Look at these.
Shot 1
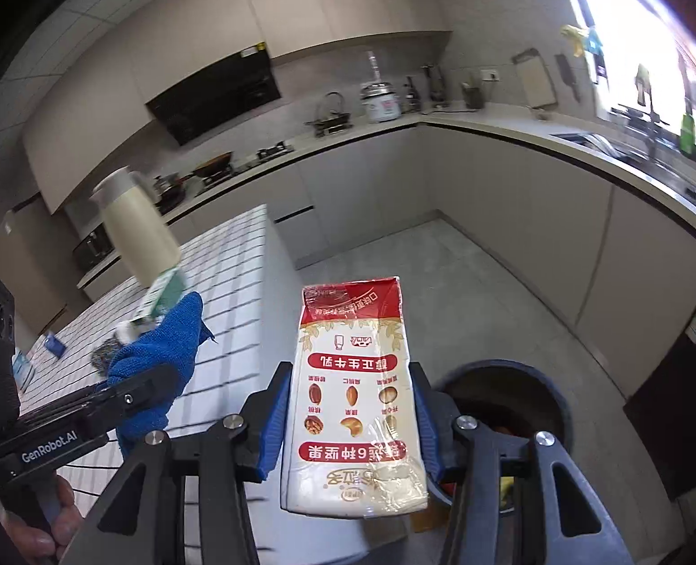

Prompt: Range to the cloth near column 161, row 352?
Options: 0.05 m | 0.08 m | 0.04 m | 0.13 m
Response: 0.13 m

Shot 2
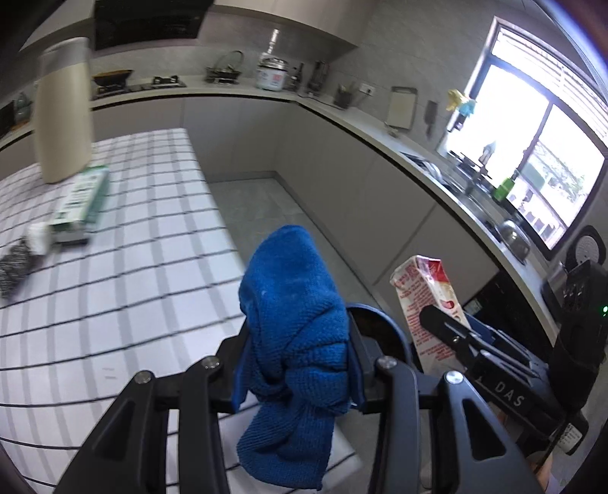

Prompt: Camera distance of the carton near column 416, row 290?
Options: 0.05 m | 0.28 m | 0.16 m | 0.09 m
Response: 0.16 m

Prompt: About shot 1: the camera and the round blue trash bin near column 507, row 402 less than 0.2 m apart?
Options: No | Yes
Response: No

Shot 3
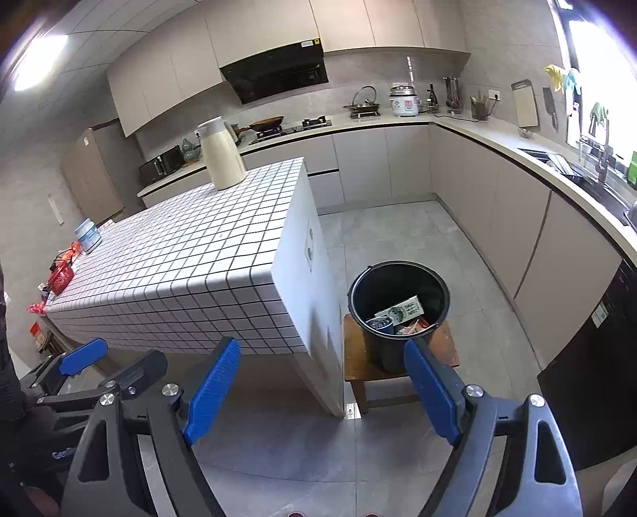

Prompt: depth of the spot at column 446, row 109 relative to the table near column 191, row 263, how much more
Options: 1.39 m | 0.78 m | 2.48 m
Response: 1.39 m

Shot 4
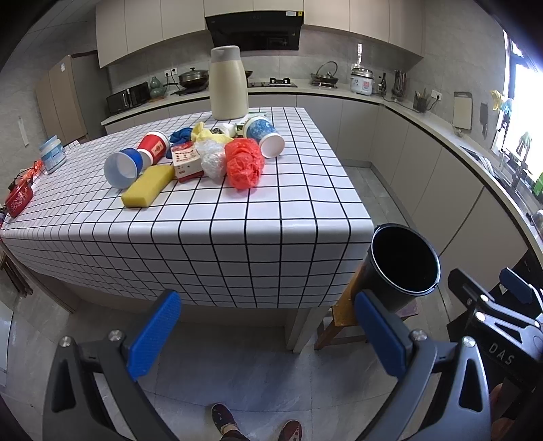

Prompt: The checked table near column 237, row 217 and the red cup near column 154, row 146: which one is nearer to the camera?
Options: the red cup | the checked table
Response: the checked table

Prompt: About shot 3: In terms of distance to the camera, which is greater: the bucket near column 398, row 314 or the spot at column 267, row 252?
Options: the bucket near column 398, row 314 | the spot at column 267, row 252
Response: the bucket near column 398, row 314

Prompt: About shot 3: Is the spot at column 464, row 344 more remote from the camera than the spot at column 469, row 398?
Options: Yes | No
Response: Yes

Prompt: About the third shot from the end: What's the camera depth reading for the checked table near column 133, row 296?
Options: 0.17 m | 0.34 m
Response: 0.17 m

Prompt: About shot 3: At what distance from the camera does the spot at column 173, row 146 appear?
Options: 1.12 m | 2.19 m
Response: 2.19 m

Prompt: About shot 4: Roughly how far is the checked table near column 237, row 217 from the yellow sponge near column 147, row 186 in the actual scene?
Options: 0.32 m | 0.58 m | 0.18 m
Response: 0.18 m

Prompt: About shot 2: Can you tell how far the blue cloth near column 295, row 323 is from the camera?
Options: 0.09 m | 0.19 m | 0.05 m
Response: 0.09 m

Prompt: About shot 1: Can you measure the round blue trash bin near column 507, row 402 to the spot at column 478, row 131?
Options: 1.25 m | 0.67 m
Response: 1.25 m

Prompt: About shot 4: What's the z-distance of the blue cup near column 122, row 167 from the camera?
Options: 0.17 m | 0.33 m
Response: 0.33 m

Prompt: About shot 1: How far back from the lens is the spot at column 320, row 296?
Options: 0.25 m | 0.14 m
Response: 0.14 m

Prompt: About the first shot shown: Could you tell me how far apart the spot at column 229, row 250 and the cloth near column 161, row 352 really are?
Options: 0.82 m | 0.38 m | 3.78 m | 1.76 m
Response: 0.38 m

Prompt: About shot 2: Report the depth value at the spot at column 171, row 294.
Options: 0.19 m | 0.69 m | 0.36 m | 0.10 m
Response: 0.19 m

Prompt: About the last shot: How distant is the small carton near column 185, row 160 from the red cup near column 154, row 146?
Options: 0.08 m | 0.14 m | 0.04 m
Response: 0.14 m

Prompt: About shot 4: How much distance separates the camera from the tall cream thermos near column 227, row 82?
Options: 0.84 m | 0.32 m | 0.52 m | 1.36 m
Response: 0.52 m

